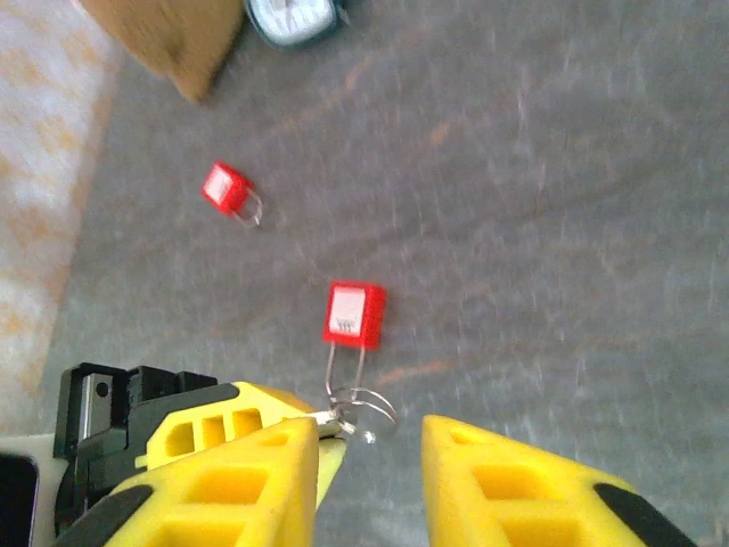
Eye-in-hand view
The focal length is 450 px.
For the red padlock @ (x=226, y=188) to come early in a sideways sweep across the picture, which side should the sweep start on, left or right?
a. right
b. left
b.

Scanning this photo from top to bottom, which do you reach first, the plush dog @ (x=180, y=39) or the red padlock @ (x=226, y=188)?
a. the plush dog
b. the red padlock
a.

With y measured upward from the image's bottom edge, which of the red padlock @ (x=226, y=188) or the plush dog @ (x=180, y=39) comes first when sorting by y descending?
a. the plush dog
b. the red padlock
a.

